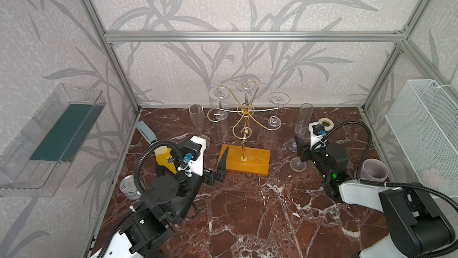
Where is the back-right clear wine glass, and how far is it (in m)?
(279, 99), 0.802 m
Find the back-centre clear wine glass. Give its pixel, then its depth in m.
(248, 85), 0.826 m
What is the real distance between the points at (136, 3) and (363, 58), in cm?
96.3
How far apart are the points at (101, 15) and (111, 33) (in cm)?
6.9
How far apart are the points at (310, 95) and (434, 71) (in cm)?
51.6
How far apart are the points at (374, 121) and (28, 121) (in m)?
1.377
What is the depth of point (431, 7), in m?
0.860
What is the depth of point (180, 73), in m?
1.127
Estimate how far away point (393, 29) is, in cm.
96.8
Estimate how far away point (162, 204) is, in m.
0.454
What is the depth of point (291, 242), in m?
0.826
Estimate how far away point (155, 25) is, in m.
0.951
